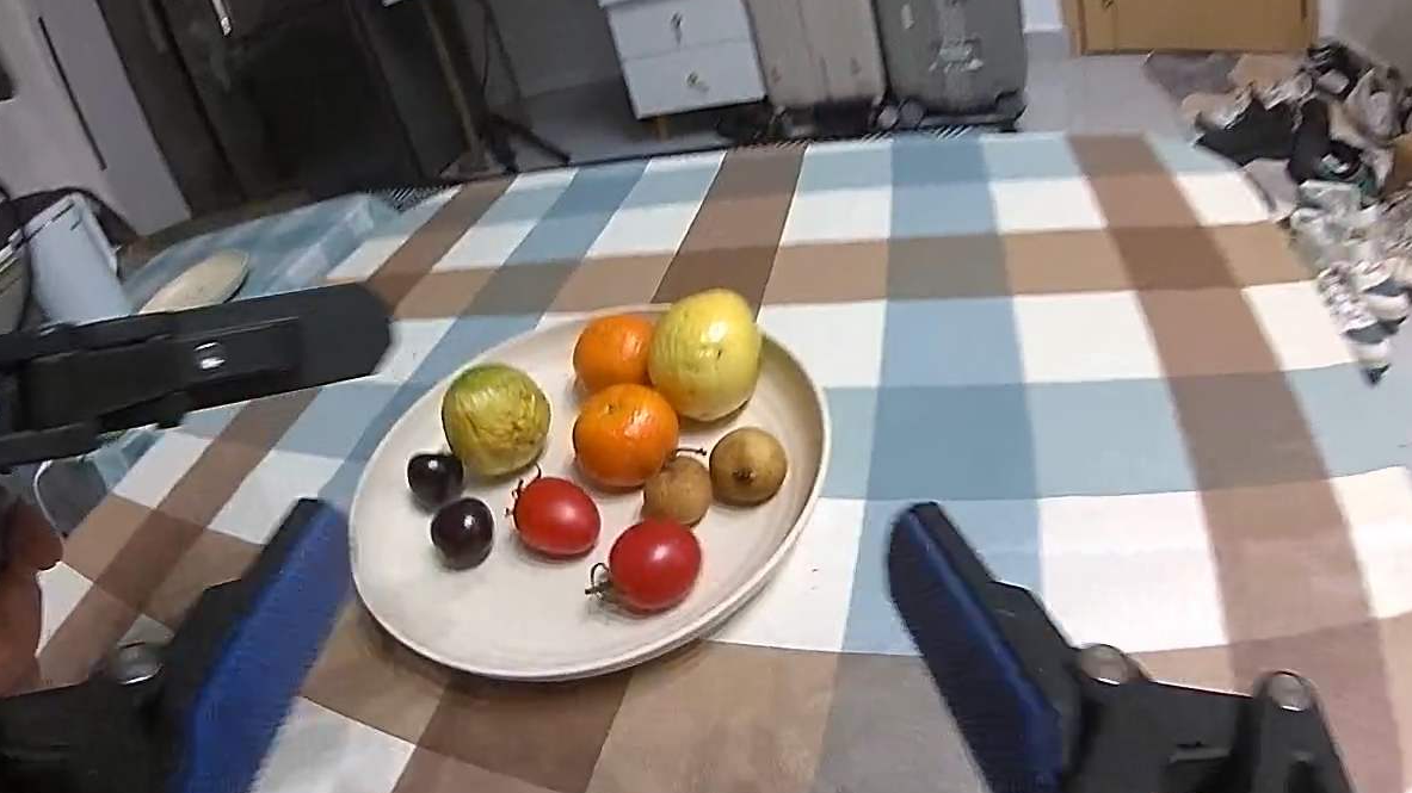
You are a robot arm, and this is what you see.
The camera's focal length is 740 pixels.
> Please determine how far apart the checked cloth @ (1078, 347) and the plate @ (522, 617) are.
roughly 259 millimeters
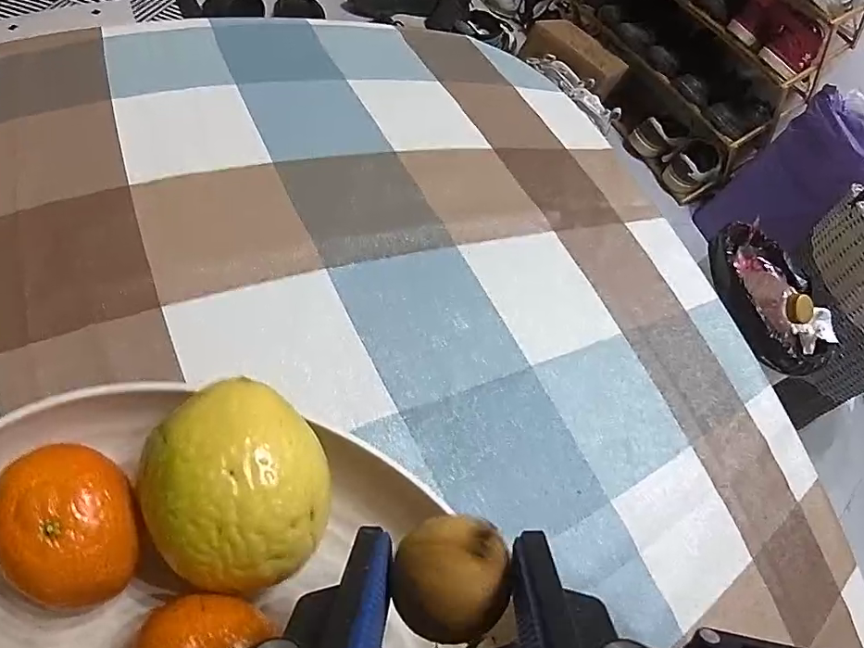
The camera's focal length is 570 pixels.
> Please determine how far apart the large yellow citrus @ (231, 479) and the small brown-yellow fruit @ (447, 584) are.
roughly 50 millimeters
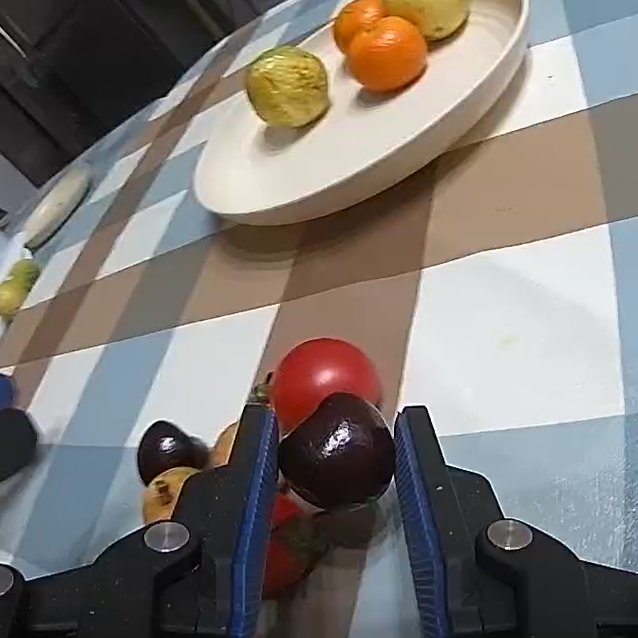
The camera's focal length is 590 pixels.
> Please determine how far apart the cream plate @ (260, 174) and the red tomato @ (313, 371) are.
roughly 183 millimeters
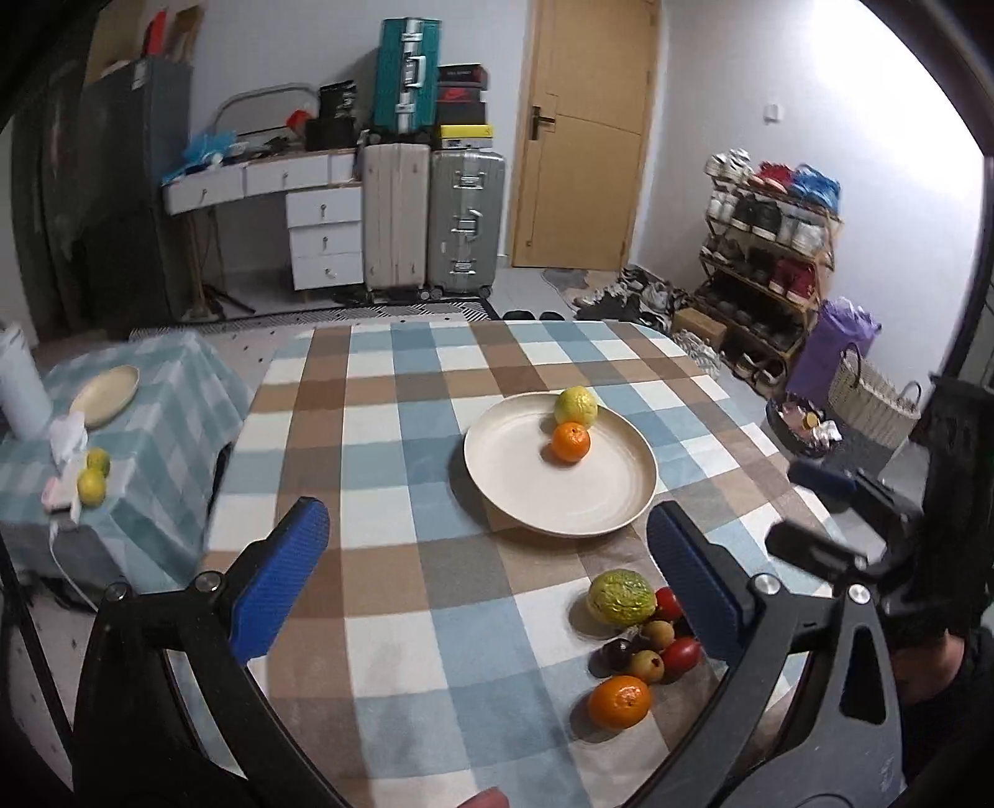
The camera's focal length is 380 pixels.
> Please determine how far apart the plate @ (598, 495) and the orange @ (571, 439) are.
roughly 63 millimeters
